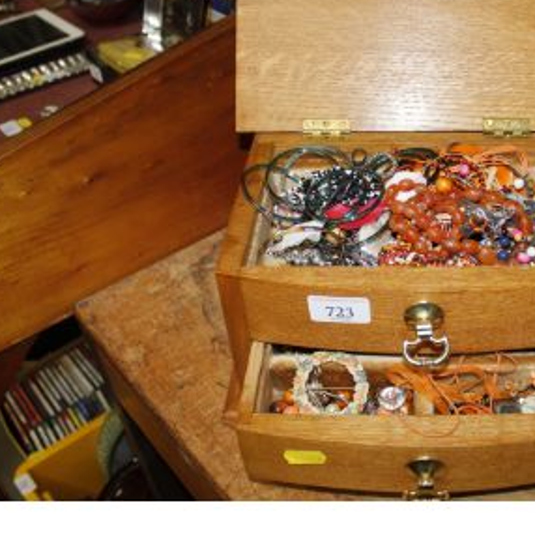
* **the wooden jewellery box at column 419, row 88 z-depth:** 80 cm
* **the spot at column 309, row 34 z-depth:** 79 cm
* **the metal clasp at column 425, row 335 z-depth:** 69 cm
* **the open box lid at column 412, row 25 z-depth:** 80 cm
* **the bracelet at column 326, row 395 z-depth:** 73 cm
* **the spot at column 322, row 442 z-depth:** 65 cm
